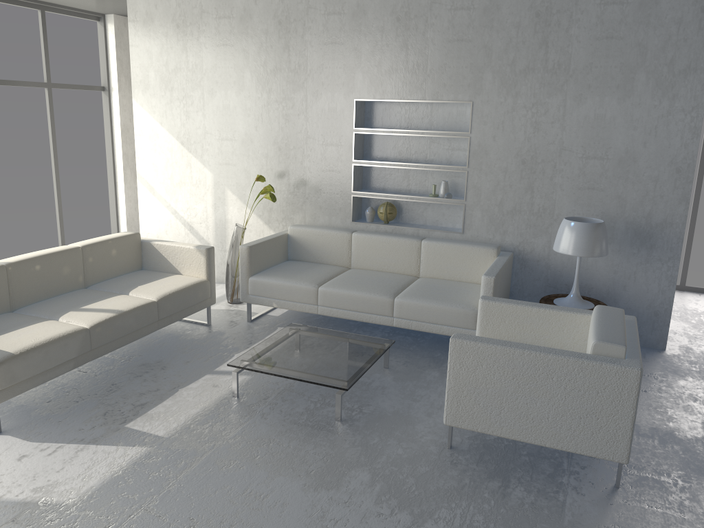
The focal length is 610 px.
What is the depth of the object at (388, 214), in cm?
499.2
